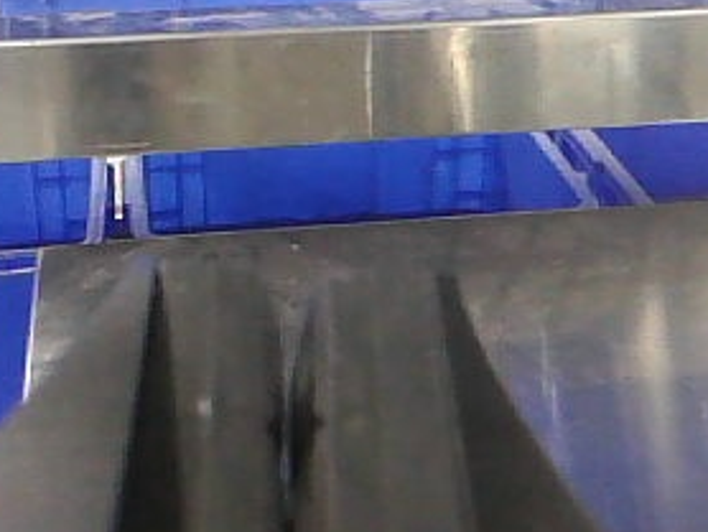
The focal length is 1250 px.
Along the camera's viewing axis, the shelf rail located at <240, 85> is 23 inches out.
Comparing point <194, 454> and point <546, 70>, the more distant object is point <546, 70>.
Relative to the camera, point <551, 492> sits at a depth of 3 inches.
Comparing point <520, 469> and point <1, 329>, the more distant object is point <1, 329>.
